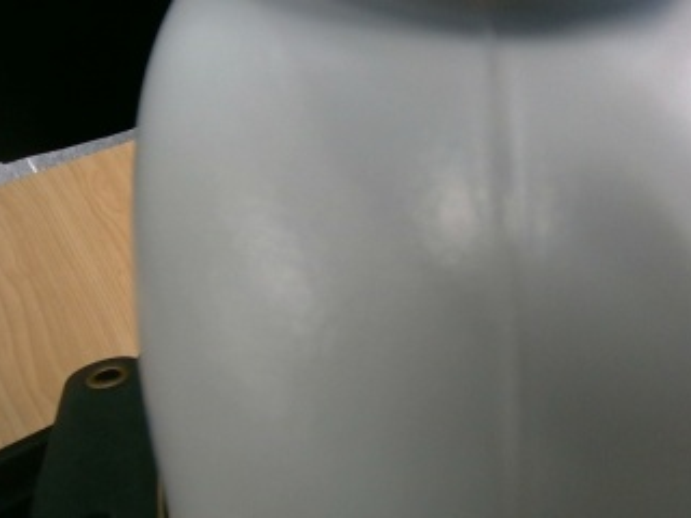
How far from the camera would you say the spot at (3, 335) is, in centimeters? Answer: Approx. 35.9 centimeters.
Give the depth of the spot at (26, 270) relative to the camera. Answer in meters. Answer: Approx. 0.400 meters.
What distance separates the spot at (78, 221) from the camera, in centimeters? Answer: Approx. 44.1 centimeters.
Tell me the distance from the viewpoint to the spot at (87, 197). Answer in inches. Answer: Approx. 18.2 inches.
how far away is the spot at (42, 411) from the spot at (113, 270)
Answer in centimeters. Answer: Approx. 12.8 centimeters.
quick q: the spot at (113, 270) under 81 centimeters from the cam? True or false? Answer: True.
